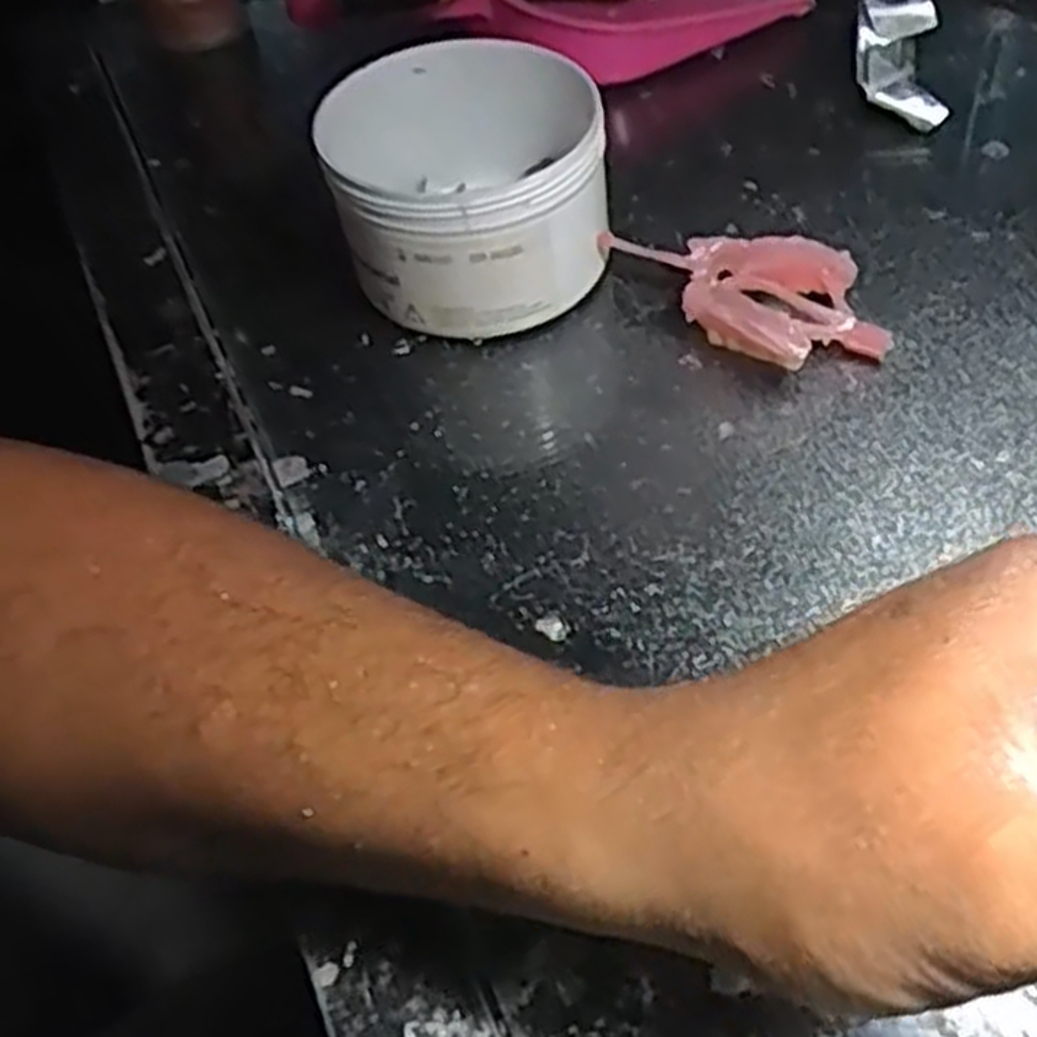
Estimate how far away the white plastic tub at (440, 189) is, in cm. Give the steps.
Edges: (458, 39), (458, 339)
True span ~ 10.3 cm
Apparent span = 339 - 39 = 300 px
Focal length ~ 1110 px
Depth = focal length * true span / apparent span = 1110 * 10.3 / 300 = 38.1 cm
